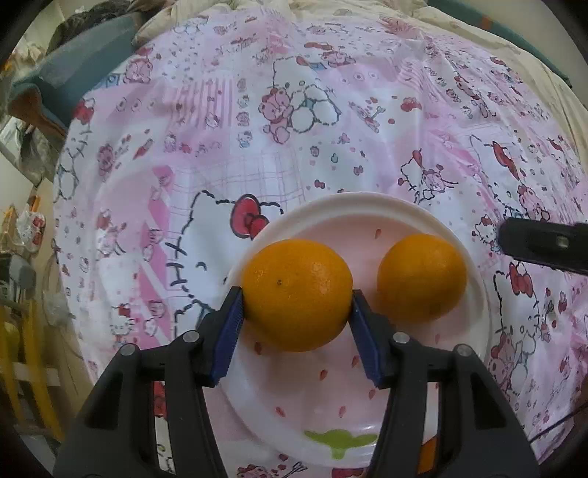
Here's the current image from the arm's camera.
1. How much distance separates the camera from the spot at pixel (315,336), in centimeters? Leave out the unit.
9.9
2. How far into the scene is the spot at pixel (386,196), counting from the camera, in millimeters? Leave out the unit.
159
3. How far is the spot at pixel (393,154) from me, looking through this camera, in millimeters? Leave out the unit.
200
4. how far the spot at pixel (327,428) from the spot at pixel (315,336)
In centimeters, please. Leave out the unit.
8.9
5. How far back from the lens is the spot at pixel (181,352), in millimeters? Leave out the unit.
63
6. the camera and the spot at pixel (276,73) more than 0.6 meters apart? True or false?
false
